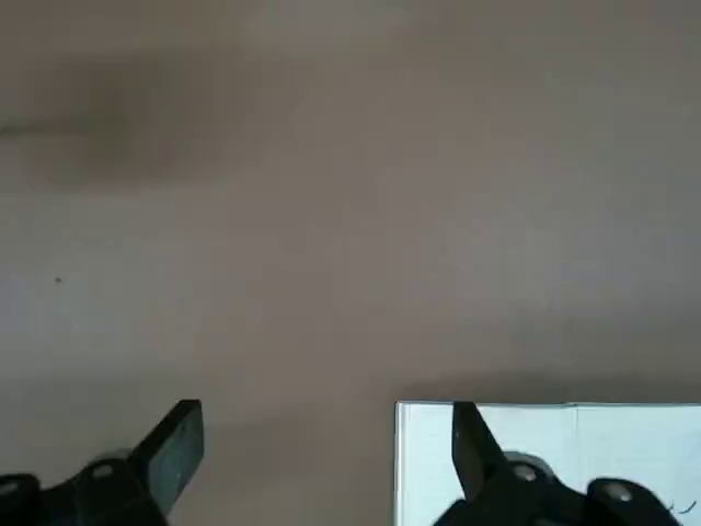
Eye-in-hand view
Operator: Depth estimate for the surface at column 92, row 365, please. (in cm) Use a full sentence.
Robot: In this image, the depth of the surface at column 92, row 365 is roughly 33.6 cm.
Operator: How far is the surface at column 677, row 146 from me, looking through this camera? (in cm) Use a full sentence.
Robot: From the lens, the surface at column 677, row 146 is about 37.6 cm away.
Operator: How far is the surface at column 92, row 365 located from the surface at column 670, row 489? (in cm) Use a full sentence.
Robot: Between the surface at column 92, row 365 and the surface at column 670, row 489, the distance is 47.0 cm.
Operator: Range to the surface at column 337, row 437? (in cm) Use a full sentence.
Robot: The picture puts the surface at column 337, row 437 at a depth of 33.9 cm.
Operator: At what distance from the camera does the surface at column 474, row 176 appear? (in cm) Use a full sentence.
Robot: The range from the camera to the surface at column 474, row 176 is 36.6 cm.
Operator: how far is it the surface at column 629, row 189 to the surface at column 474, row 176
(in cm) Use a full sentence.
Robot: From the surface at column 629, row 189 to the surface at column 474, row 176 it is 13.9 cm.
